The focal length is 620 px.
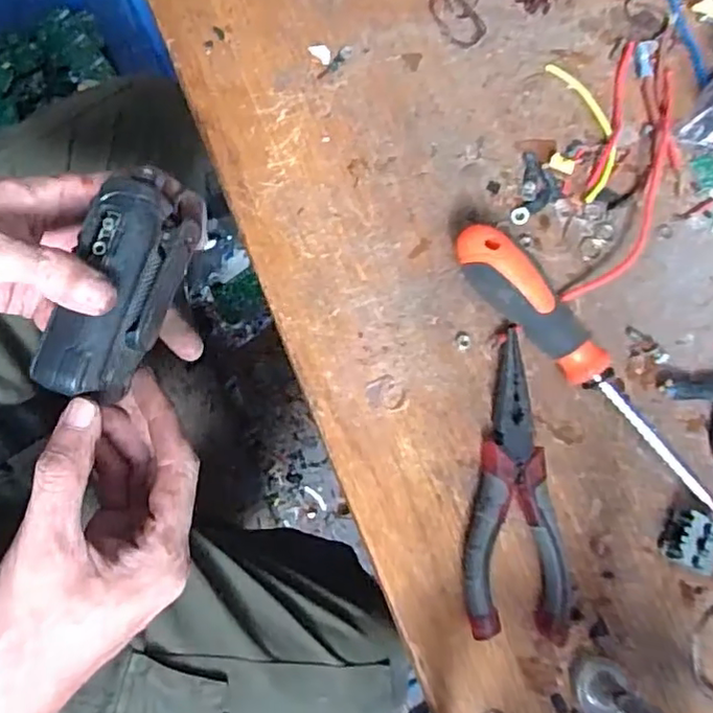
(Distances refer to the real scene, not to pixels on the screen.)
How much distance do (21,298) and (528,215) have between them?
0.295 metres

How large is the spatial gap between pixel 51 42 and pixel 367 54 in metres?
0.824

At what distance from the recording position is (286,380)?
1.074 m

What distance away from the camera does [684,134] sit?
0.415 metres

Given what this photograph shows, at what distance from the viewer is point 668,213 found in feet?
1.369

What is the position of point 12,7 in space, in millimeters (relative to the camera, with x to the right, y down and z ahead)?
(-568, -580, 898)

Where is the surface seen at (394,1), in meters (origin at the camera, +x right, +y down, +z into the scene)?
(0.022, -0.231, 0.398)

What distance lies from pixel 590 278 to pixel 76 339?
295 millimetres

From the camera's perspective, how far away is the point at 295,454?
41.58 inches

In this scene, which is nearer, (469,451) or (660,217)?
(469,451)

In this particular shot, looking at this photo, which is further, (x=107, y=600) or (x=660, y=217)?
(x=660, y=217)

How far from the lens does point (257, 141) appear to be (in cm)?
36.2

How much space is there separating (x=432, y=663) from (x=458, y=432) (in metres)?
0.119

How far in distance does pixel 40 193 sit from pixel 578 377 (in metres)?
0.296

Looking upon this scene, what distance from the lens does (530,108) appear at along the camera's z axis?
40.9 centimetres

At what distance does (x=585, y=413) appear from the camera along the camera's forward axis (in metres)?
0.382

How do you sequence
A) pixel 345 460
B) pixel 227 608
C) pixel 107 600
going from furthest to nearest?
pixel 227 608 → pixel 345 460 → pixel 107 600

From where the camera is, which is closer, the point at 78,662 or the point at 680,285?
the point at 78,662

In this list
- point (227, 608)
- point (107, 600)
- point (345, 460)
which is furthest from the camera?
point (227, 608)

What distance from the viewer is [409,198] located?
380 millimetres

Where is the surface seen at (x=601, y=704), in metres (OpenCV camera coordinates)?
(0.116, 0.171, 0.353)

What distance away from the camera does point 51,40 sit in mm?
934

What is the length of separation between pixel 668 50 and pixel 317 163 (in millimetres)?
245
